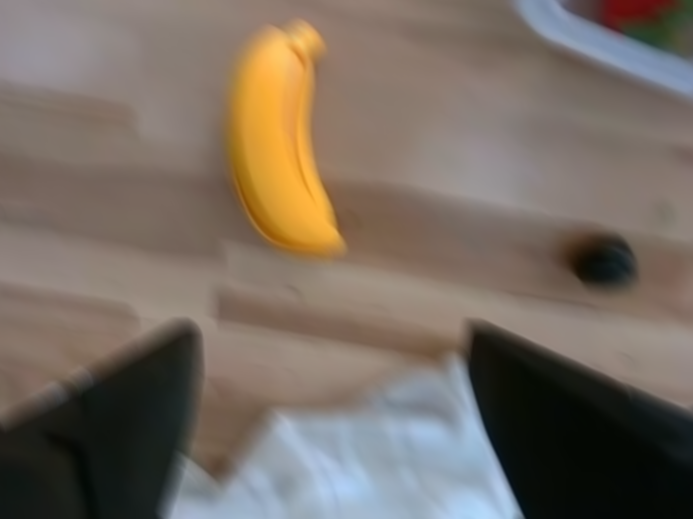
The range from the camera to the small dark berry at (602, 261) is 23.9 centimetres.
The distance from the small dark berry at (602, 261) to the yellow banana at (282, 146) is 15.6 centimetres.
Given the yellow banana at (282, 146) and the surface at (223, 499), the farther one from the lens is the surface at (223, 499).
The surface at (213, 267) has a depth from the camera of 24.3 centimetres.
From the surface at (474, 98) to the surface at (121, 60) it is 15.5 centimetres.
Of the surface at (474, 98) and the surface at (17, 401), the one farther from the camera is the surface at (17, 401).
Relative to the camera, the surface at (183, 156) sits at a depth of 22.2 centimetres.
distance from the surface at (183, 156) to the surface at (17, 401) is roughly 17.5 centimetres
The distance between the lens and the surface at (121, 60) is 20.6 centimetres.
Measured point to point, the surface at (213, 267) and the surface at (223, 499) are 11.8 centimetres apart.
